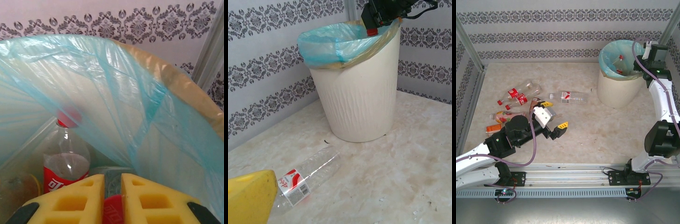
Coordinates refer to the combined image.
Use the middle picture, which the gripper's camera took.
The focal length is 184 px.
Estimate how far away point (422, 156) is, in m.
0.486
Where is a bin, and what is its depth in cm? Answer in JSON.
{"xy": [357, 98], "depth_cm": 44.7}
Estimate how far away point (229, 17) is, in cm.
50.1
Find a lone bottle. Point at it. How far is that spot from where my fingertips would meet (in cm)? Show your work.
Where the fingertips would meet: at (365, 180), depth ≈ 9.4 cm
Lone bottle: at (306, 174), depth ≈ 40.8 cm
Forward = object depth − fingertip depth = 40.8 − 9.4 = 31.4 cm
Right of the fingertips ≈ -12.9 cm
Down from the fingertips ≈ 10.2 cm
Straight-line distance = √(forward² + right² + down²) = √(31.4² + (-12.9)² + 10.2²) = 35.4 cm
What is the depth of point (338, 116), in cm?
50.3
